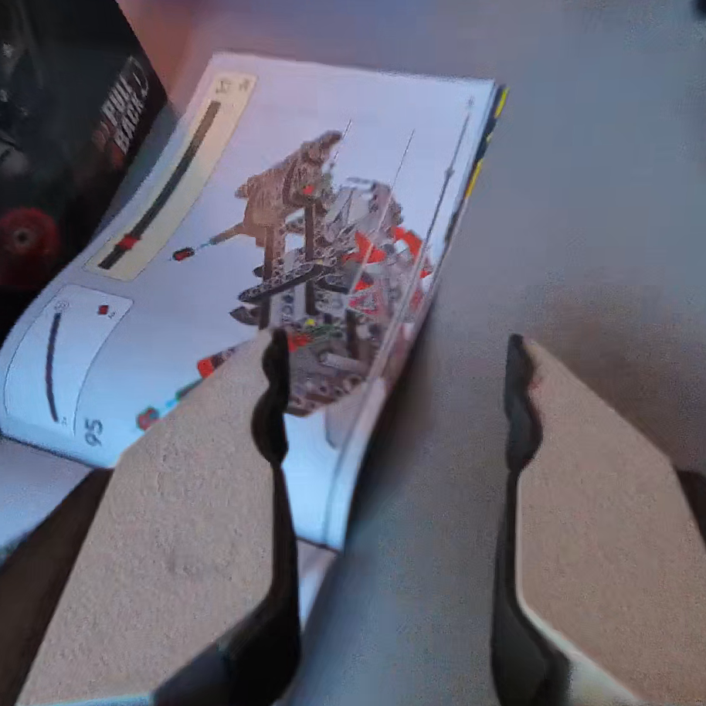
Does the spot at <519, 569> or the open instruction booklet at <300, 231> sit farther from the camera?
I think the open instruction booklet at <300, 231>.
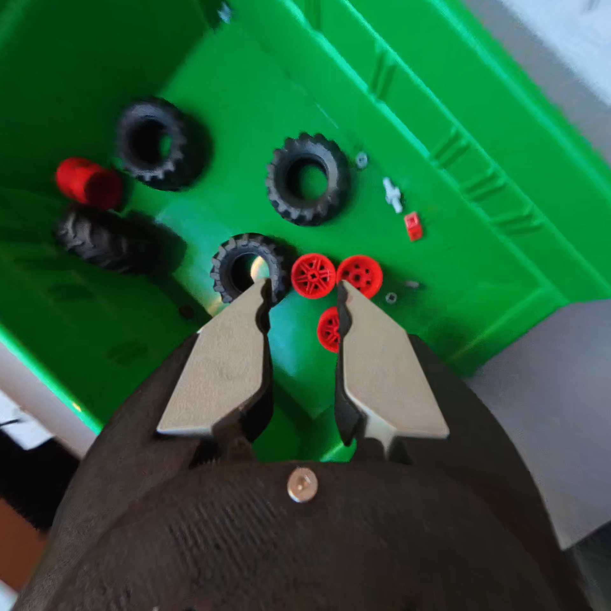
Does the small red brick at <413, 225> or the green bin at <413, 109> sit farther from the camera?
I think the small red brick.
